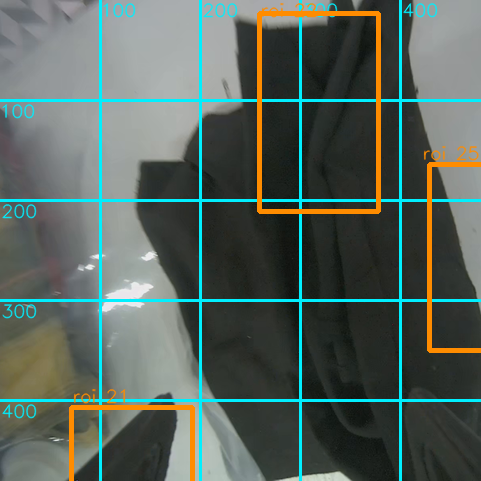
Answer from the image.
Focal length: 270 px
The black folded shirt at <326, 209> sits 9.6 centimeters from the gripper's fingertips.
